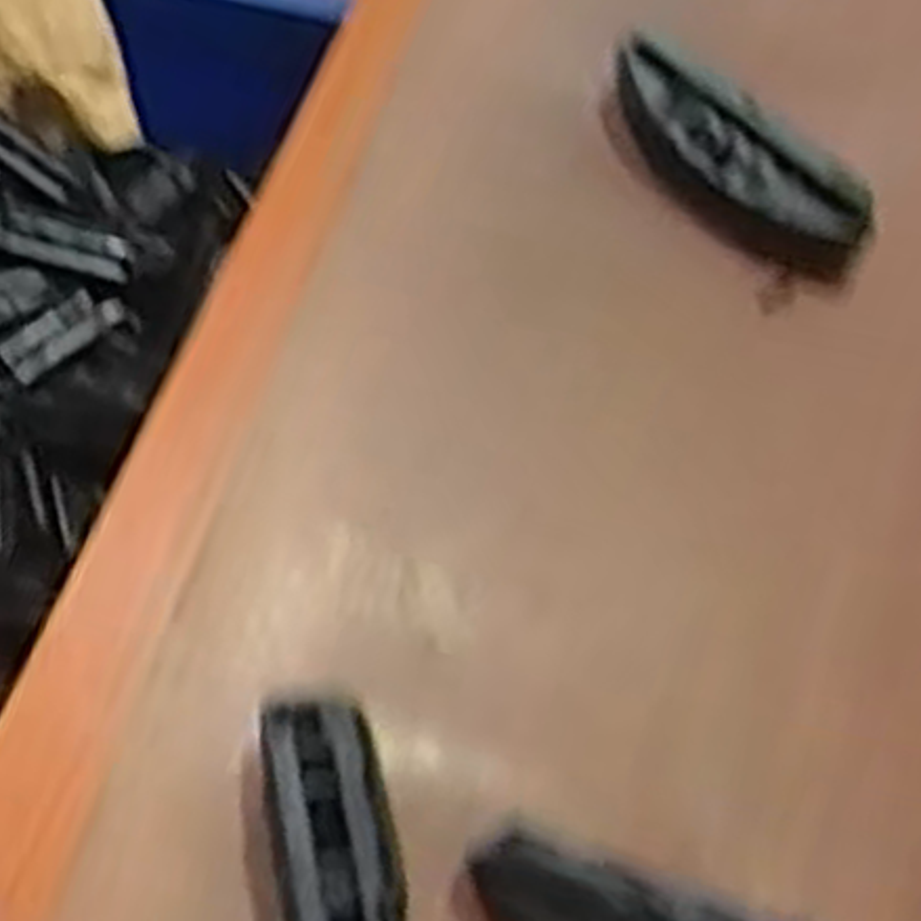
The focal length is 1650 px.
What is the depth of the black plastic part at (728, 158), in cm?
38.7
